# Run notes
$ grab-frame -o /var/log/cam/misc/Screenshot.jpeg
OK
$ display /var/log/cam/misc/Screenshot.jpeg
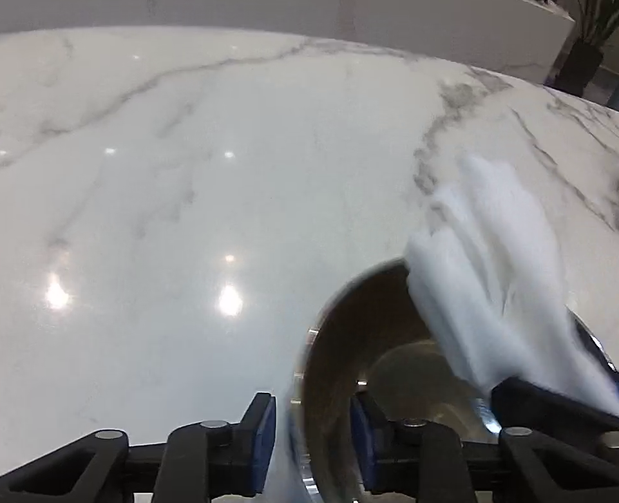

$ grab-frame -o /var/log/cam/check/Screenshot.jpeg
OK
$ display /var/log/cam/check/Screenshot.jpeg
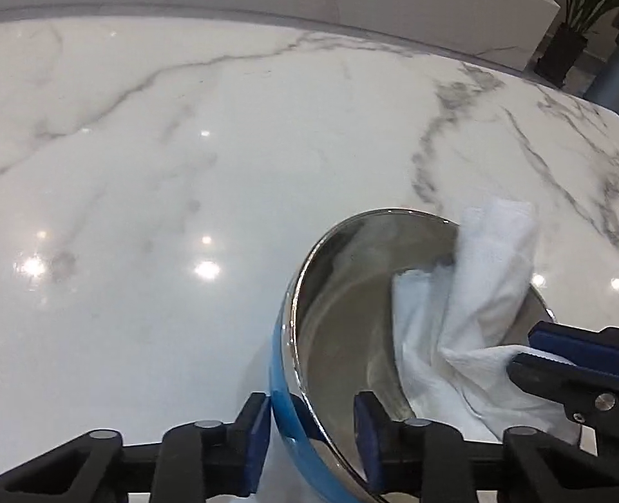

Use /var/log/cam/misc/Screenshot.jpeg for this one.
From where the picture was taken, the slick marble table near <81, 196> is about 0.252 m away.
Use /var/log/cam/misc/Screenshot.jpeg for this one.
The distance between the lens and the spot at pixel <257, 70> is 0.375 m.
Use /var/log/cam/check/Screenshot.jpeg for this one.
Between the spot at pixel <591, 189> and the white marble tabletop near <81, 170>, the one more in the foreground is the white marble tabletop near <81, 170>.
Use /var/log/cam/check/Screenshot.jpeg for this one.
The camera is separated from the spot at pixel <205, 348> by 0.217 m.
